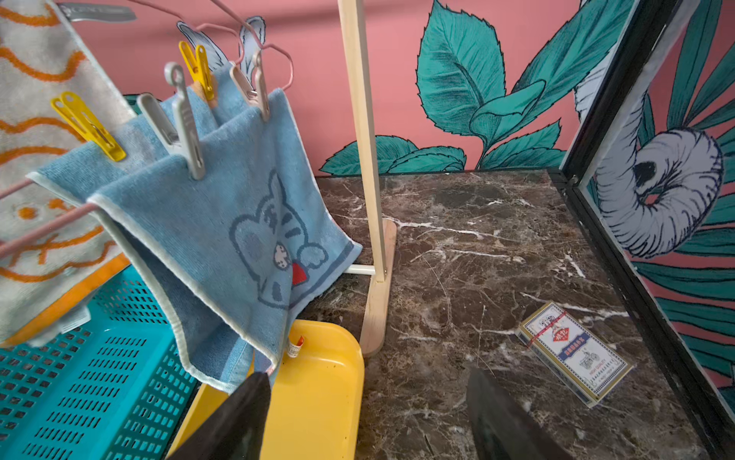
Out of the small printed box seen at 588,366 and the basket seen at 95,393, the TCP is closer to the small printed box.
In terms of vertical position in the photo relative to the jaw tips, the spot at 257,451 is further down.
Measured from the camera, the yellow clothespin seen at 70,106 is 20.6 centimetres away.
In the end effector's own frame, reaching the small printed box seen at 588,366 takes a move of 23.0 centimetres right, 14.2 centimetres down and 12.1 centimetres forward.
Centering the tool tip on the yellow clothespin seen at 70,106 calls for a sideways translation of 23.8 centimetres left.
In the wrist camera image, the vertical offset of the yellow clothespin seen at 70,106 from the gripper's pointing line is 8.3 centimetres up.
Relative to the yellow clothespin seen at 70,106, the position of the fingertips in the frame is lower.
